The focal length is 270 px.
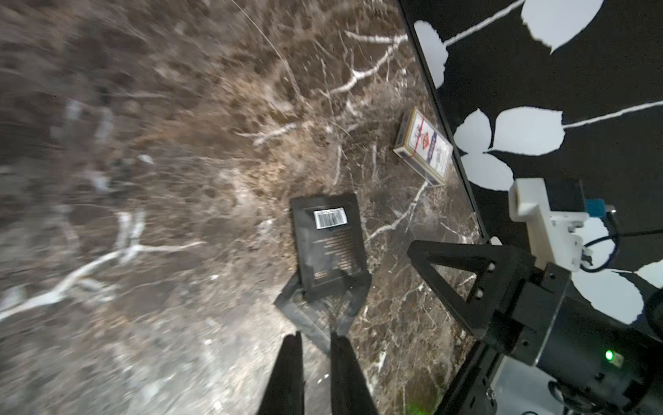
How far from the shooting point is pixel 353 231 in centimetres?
28.5

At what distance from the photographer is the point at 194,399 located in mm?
199

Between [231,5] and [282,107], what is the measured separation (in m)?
0.093

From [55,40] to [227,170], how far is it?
0.130m

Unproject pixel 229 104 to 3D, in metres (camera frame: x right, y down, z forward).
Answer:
(-0.089, -0.083, 0.227)

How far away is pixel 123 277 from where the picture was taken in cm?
18.0

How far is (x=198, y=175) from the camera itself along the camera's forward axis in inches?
8.26

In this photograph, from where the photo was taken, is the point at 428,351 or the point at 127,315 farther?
the point at 428,351

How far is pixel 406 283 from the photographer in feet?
1.098

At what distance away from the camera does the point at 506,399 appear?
0.412 metres

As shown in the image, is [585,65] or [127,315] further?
[585,65]

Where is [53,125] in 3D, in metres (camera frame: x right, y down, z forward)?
(-0.176, -0.048, 0.163)

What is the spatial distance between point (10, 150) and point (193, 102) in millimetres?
109

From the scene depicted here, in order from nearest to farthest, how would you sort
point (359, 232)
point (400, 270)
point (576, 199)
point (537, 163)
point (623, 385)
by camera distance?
point (623, 385), point (576, 199), point (359, 232), point (400, 270), point (537, 163)

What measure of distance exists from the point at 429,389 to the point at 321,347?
0.575 feet

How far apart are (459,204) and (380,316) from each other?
0.687 ft

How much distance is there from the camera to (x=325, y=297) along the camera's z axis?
0.267 metres

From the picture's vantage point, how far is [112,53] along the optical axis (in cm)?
18.2

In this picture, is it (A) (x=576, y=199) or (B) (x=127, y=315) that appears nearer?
(B) (x=127, y=315)

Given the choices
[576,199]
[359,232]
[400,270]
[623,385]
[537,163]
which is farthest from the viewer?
[537,163]

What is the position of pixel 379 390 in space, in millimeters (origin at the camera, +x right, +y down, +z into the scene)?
(51, 184, 299)

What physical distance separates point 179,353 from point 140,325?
0.033m

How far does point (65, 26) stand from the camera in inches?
6.64
